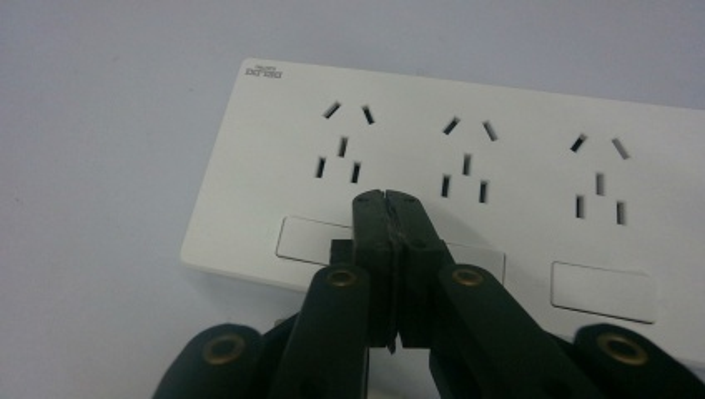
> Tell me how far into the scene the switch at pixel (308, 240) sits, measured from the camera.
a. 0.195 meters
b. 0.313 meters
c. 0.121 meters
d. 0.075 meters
c
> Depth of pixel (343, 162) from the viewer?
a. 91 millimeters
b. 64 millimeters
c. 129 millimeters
c
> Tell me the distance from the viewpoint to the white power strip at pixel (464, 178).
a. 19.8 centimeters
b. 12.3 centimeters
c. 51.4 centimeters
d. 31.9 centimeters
b
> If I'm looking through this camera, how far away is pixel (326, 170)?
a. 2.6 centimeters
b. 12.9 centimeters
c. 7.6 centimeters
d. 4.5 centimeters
b
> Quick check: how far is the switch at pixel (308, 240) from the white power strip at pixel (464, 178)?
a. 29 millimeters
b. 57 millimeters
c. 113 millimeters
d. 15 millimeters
b
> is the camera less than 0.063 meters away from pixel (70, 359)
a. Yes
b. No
b
